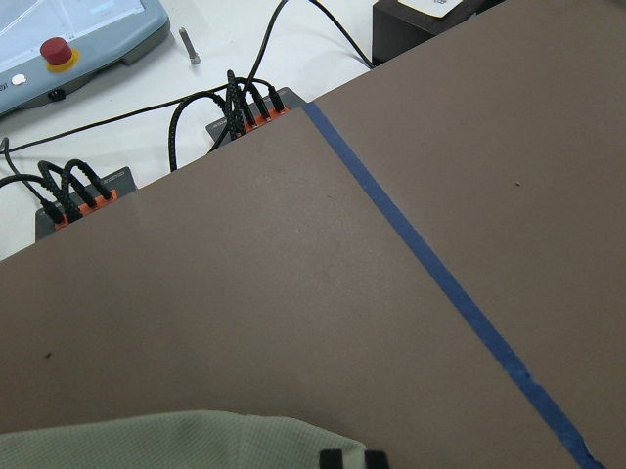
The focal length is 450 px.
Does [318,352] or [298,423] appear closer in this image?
[298,423]

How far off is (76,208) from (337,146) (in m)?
0.204

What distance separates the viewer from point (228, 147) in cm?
31.8

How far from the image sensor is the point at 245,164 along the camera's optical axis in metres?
0.309

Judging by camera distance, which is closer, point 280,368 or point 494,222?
point 280,368

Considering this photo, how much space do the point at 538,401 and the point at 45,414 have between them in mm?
255

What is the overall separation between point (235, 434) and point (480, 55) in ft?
0.997

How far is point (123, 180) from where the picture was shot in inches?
16.63

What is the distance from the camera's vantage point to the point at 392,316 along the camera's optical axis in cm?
24.9

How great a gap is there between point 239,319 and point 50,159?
1.110 feet

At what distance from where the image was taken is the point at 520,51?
1.093 feet

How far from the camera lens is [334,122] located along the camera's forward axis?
1.046ft

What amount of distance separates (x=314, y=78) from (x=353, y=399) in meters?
0.358

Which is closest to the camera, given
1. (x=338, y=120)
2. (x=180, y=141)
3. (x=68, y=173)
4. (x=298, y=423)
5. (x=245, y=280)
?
(x=298, y=423)

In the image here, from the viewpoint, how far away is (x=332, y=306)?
25.4cm

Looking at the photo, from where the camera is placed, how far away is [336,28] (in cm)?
51.6

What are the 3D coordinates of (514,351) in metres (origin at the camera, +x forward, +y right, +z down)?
(0.233, 0.103, 0.061)

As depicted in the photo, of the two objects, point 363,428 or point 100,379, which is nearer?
point 363,428

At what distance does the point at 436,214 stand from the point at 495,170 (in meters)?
0.050

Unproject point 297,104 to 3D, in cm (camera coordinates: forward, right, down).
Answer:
(43.5, -1.6, -12.4)

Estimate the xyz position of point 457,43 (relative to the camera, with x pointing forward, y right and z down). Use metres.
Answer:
(0.343, 0.109, -0.144)

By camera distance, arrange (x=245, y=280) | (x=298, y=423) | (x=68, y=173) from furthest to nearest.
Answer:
(x=68, y=173) > (x=245, y=280) > (x=298, y=423)

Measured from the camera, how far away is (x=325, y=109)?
0.325 m
